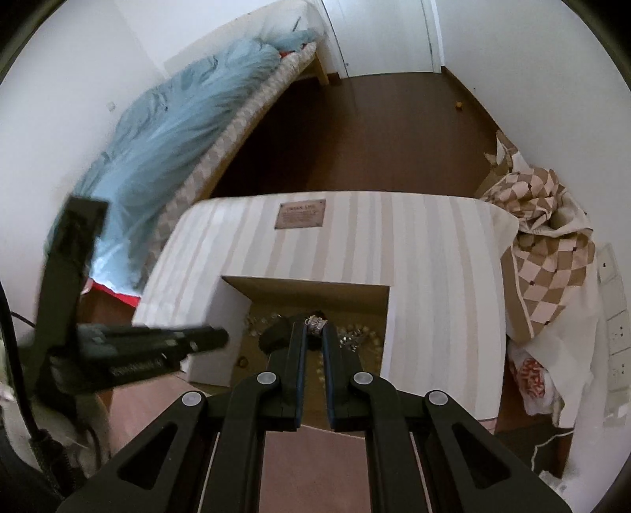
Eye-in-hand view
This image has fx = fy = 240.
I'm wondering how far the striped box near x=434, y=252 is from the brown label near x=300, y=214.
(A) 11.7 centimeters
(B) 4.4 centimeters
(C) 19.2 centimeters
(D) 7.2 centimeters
(C)
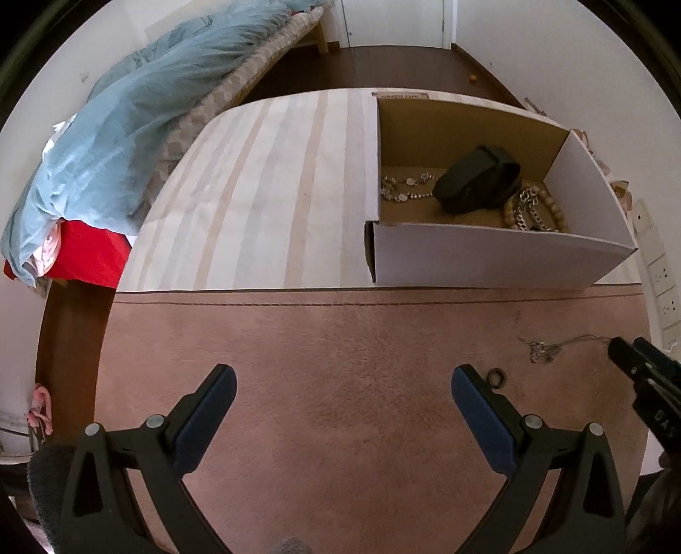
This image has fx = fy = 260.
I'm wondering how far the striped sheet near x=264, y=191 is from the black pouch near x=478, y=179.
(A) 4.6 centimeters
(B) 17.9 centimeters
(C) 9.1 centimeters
(B)
